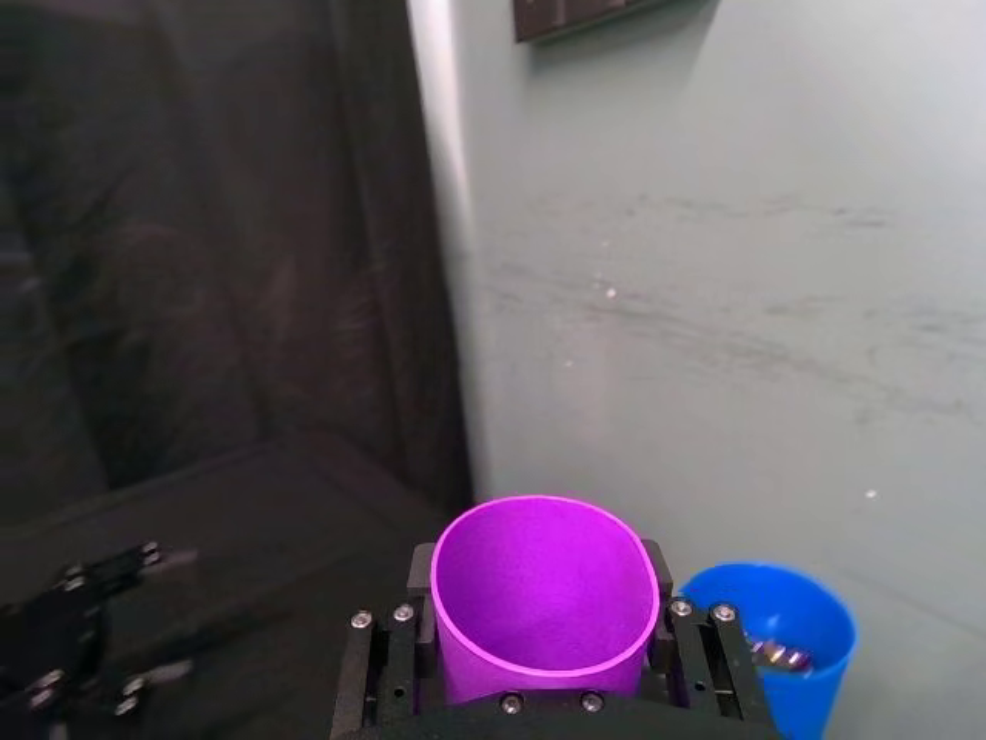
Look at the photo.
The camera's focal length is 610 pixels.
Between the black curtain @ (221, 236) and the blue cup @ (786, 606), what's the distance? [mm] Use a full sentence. In the real scene, the black curtain @ (221, 236) and the blue cup @ (786, 606) are separated by 742 mm, point to point.
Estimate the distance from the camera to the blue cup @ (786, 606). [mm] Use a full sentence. The camera sees the blue cup @ (786, 606) at a depth of 257 mm.
